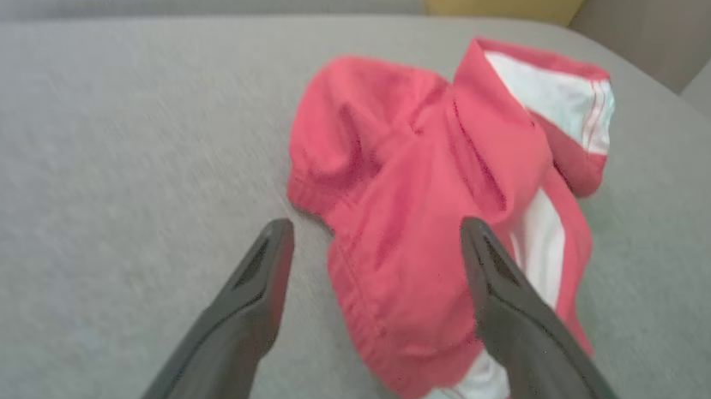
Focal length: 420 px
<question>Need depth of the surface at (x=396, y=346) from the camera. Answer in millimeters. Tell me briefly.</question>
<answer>The camera is 138 millimetres from the surface at (x=396, y=346).</answer>
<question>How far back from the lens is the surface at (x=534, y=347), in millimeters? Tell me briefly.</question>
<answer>68 millimetres or so.</answer>
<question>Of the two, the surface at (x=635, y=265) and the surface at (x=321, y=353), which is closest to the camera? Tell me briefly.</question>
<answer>It looks like the surface at (x=321, y=353) is nearer.</answer>
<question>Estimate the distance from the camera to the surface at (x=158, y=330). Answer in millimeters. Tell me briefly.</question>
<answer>The depth is 164 millimetres.</answer>
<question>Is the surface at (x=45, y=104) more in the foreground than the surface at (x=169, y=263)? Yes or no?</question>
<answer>no</answer>
